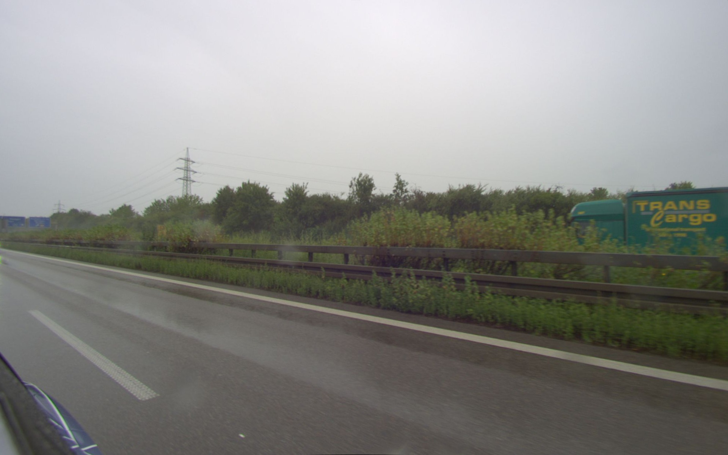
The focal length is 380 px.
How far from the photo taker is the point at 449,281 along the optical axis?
6612mm

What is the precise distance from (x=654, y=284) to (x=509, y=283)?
1.89 meters

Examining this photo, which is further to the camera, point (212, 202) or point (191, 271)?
point (212, 202)

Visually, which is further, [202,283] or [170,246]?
[170,246]

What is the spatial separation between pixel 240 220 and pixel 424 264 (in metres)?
57.5

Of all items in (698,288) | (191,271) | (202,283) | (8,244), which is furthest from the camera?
(8,244)

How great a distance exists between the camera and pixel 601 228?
5728 millimetres

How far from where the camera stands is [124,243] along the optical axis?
62.9 ft

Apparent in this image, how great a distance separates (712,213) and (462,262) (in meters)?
13.2

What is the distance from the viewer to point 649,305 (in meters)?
4.84

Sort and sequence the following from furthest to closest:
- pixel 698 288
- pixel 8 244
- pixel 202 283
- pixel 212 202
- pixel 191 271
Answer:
1. pixel 212 202
2. pixel 8 244
3. pixel 191 271
4. pixel 202 283
5. pixel 698 288

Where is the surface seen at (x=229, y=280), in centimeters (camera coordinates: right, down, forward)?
(-380, 155, 1113)

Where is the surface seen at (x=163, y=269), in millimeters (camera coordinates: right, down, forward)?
(-7426, 1602, 14418)

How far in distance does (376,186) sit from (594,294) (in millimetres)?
39077

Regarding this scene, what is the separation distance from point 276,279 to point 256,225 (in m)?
49.3

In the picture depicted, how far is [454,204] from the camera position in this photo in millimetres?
36402

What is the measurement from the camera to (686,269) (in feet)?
16.7

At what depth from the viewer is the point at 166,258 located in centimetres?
1475

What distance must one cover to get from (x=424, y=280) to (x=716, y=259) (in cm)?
407

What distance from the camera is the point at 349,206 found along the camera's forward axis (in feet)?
157

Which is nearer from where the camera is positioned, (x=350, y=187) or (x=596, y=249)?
(x=596, y=249)

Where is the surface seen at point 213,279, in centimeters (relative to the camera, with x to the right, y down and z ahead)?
(-458, 164, 1195)

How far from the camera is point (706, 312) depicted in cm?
455
